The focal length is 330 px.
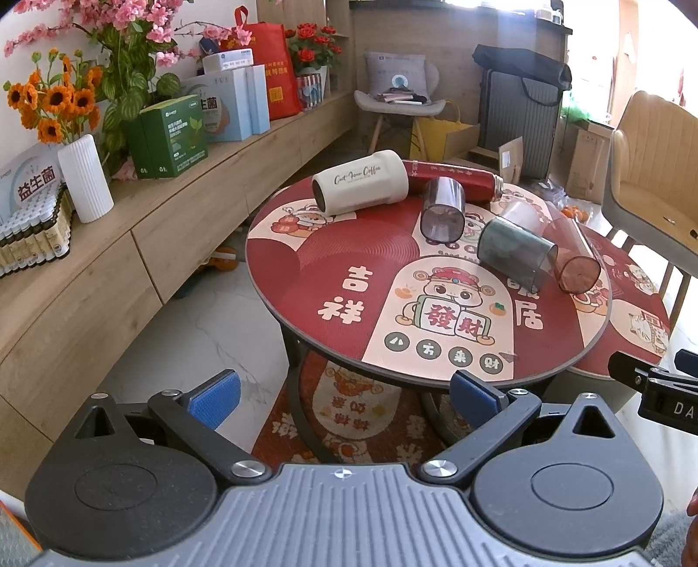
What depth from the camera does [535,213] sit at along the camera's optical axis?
399 millimetres

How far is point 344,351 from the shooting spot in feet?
0.994

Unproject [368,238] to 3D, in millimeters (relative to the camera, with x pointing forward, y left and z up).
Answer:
(449, -33, 81)

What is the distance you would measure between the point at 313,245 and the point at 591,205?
1949mm

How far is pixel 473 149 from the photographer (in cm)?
155.6

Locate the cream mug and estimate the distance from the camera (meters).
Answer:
(361,189), 0.461 meters

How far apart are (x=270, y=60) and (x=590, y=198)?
1916 mm

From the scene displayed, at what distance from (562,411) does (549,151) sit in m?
1.972

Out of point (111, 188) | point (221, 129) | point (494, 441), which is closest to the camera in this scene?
point (494, 441)

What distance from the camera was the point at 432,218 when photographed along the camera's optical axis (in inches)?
16.31

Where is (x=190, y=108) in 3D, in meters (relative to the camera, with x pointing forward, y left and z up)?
(0.652, 0.386, 0.471)

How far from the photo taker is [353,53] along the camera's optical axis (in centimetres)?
160.8

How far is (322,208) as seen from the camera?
492mm

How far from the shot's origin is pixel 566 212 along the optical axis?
1305mm

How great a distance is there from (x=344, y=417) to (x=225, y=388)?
2.052ft

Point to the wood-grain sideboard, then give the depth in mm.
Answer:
(109, 271), 524 mm

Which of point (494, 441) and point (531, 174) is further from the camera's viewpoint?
point (531, 174)

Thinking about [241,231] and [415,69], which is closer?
[241,231]

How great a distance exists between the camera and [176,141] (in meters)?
0.650
